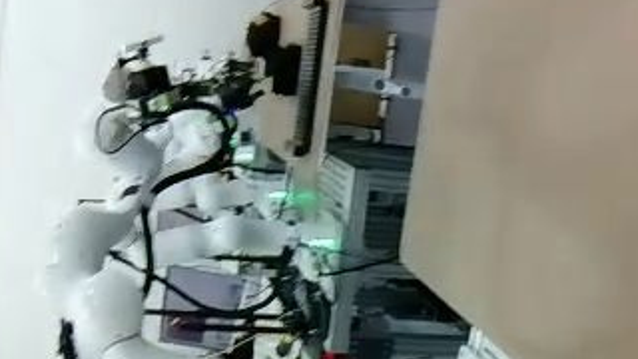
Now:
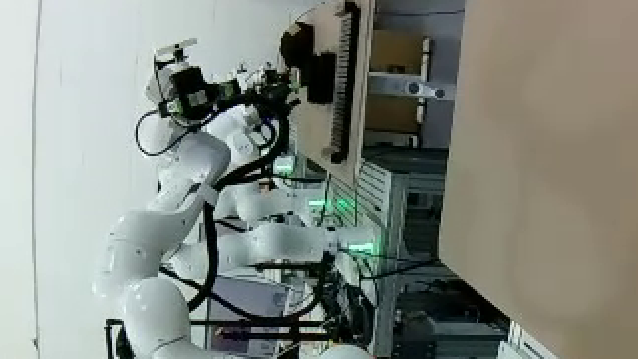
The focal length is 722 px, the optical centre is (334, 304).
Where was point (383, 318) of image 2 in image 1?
[341, 313]
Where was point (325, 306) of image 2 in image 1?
[283, 299]
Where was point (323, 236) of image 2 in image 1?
[283, 230]
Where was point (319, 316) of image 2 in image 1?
[276, 309]
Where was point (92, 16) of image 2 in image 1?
out of view
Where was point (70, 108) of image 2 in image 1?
[32, 90]
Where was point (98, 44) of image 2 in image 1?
[63, 26]
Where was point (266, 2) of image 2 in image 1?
out of view
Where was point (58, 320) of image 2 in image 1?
[13, 303]
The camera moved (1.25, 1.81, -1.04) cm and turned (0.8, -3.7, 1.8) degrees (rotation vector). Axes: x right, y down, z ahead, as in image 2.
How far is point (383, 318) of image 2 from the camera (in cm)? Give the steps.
In image 1: (341, 313)
Lens distortion: small
Corrected for the turn = (341, 313) rotated by (-0.8, 3.7, -1.8) degrees = (388, 322)
Disparity in x = 388 - 383 = 5 px, too small to triangulate
Estimated depth ~ 222.6 cm
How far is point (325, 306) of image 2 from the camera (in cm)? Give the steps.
In image 1: (283, 299)
Lens distortion: small
Corrected for the turn = (283, 299) rotated by (-0.8, 3.7, -1.8) degrees = (330, 310)
Disparity in x = 330 - 325 = 5 px, too small to triangulate
Estimated depth ~ 260.2 cm
